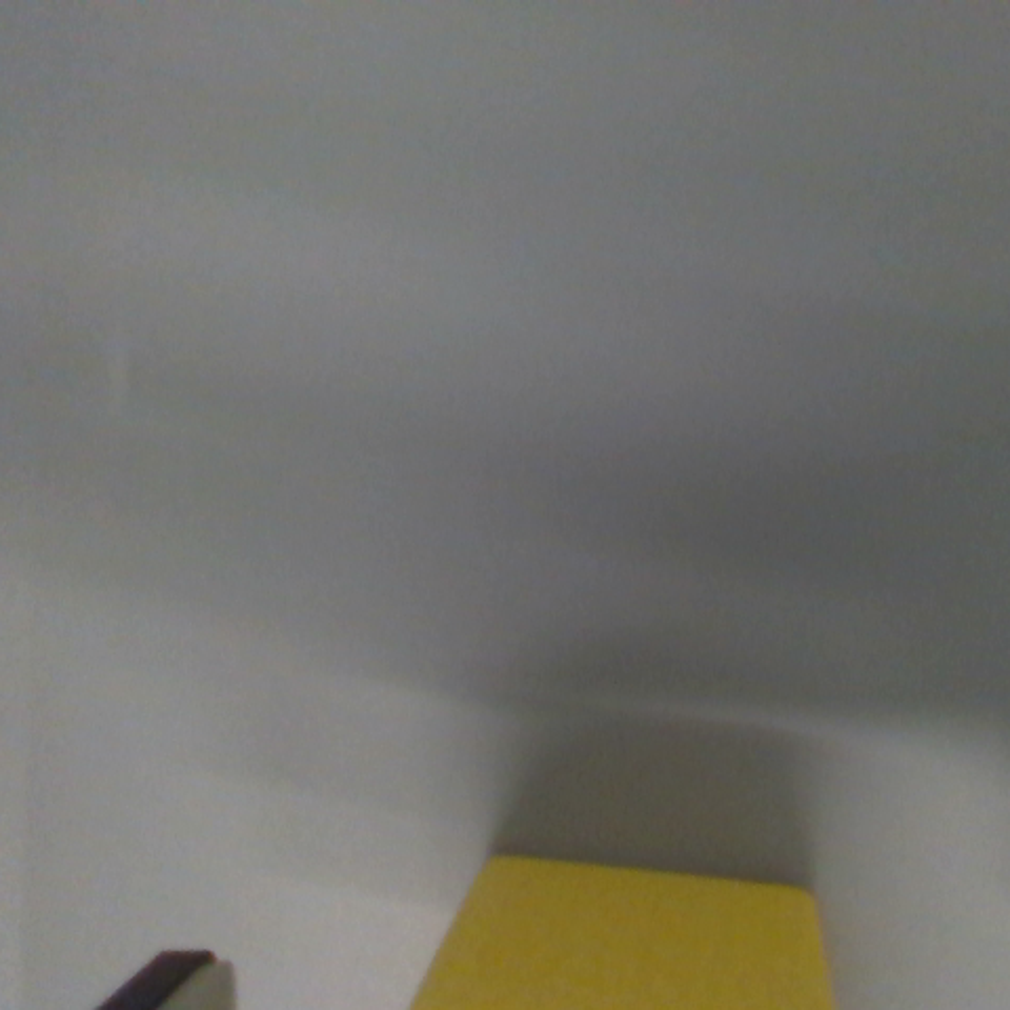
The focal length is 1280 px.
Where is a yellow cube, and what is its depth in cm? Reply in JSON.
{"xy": [550, 935], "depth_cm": 15.0}
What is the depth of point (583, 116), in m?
0.16
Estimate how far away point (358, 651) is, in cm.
16.8
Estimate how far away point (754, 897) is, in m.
0.16
